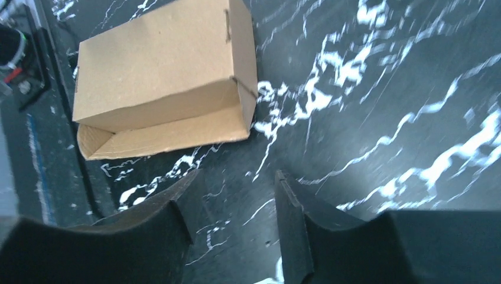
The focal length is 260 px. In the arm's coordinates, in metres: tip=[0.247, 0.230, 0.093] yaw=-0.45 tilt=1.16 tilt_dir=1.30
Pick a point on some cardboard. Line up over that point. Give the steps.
Cardboard: at (166, 90)
Spot straight below the gripper: (274, 186)
Error right in the picture ≈ -0.075 m
Error up in the picture ≈ 0.078 m
Picture right, in the arm's axes = (cos(yaw), sin(yaw)) = (cos(-0.45), sin(-0.45)) = (0.900, -0.435)
Picture up, in the arm's axes = (-sin(yaw), cos(yaw)) = (0.435, 0.900)
Move = error right × picture right + error up × picture up = -0.075 × (0.900, -0.435) + 0.078 × (0.435, 0.900) = (-0.034, 0.103) m
New position = tip + move = (0.247, 0.230) + (-0.034, 0.103) = (0.213, 0.333) m
Distance to move = √((-0.034)² + 0.103²) = 0.108 m
Lined up before moving (within 0.02 m)? 0.108 ≥ 0.02, so no
